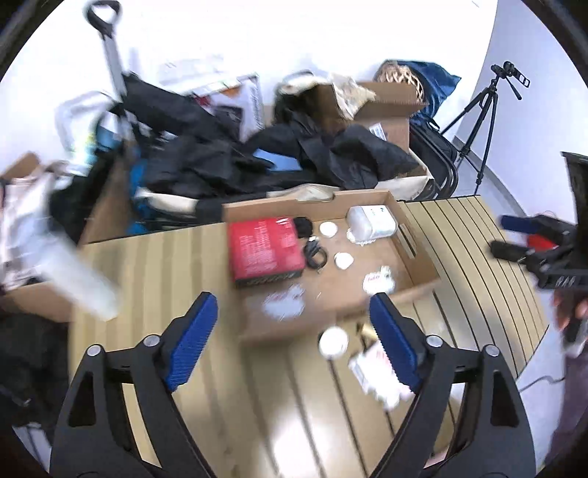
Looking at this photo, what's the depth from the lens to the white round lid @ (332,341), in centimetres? Its depth is about 28.4 centimetres.
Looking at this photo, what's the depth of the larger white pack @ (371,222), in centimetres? Its depth is about 38.2 centimetres.
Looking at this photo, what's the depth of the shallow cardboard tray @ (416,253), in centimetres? Its depth is about 35.0 centimetres.
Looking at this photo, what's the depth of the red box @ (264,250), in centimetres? Its depth is about 34.0 centimetres.
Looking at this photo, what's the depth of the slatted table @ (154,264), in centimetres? Its depth is about 34.9 centimetres.
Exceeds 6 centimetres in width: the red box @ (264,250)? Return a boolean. true
